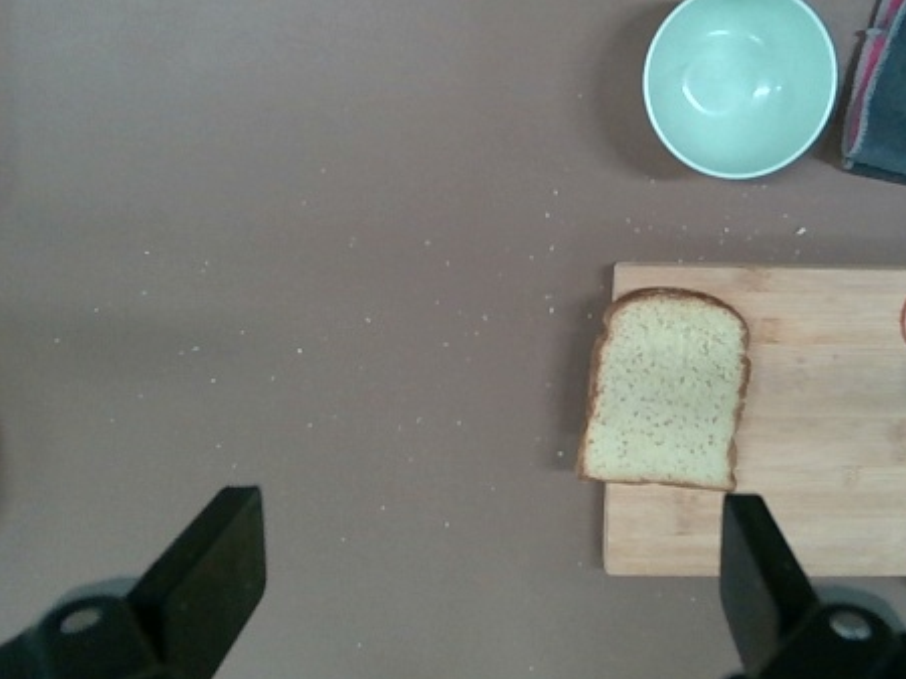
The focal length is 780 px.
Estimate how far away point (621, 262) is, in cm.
54.7
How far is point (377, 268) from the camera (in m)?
0.550
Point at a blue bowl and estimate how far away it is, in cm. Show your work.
Pixel: (739, 67)
Edges: (645, 79), (836, 79)
Size in pixels = 836 - 645 = 191 px
Physical size ≈ 11.7 cm
Depth = focal length * physical size / size in pixels = 780 * 11.7 / 191 = 47.8 cm
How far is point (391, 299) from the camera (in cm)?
55.5
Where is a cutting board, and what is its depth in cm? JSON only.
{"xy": [834, 420], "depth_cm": 56.1}
